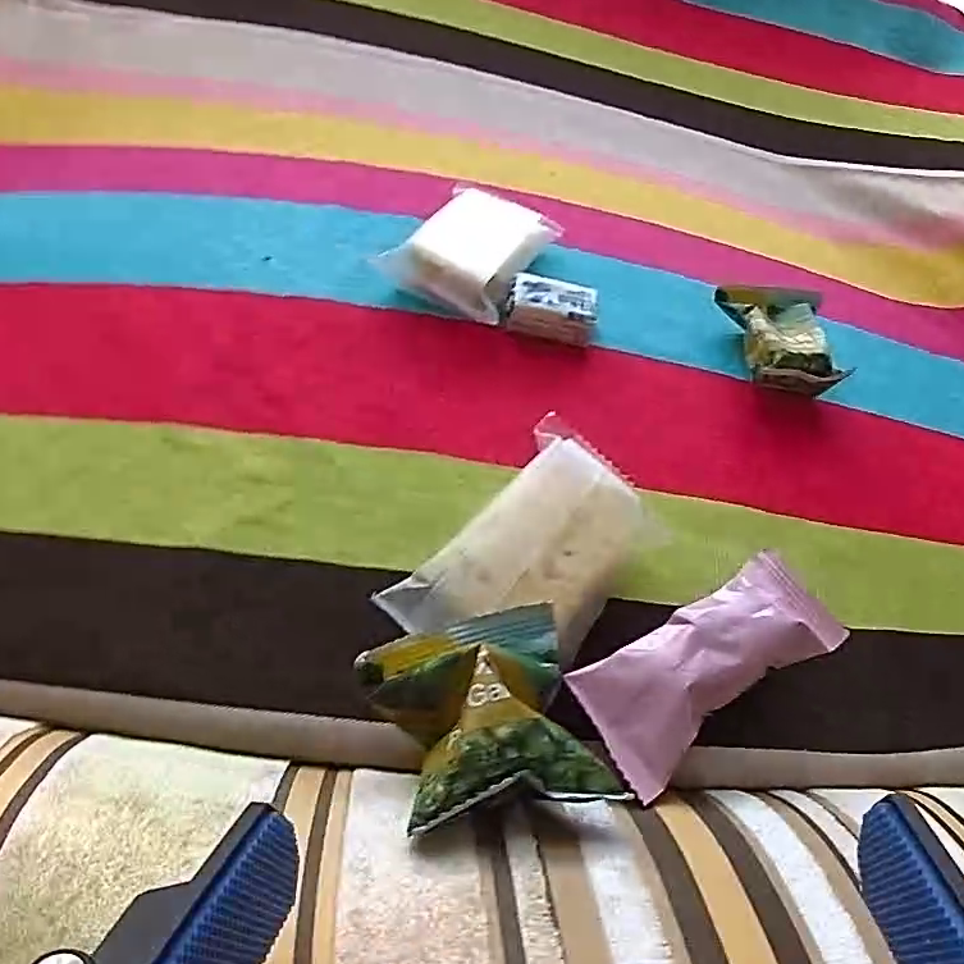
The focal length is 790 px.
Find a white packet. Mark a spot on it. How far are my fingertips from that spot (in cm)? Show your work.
Where the fingertips would meet: pixel (584, 806), depth: about 13.1 cm
White packet: pixel (556, 531), depth: about 21.0 cm
Ahead = object depth - fingertip depth = 21.0 - 13.1 = 7.9 cm
Right of the fingertips: about -0.8 cm
Down from the fingertips: about -5.3 cm
Distance = sqrt(ahead^2 + right^2 + down^2) = sqrt(7.9^2 + (-0.8)^2 + (-5.3)^2) = 9.5 cm
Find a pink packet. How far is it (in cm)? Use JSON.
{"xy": [648, 694], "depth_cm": 19.7}
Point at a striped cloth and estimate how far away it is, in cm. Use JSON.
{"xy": [16, 352], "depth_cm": 20.5}
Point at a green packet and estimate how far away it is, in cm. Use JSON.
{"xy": [776, 318], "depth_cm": 32.1}
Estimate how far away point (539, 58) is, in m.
0.408
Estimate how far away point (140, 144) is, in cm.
27.7
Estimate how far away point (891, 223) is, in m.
0.426
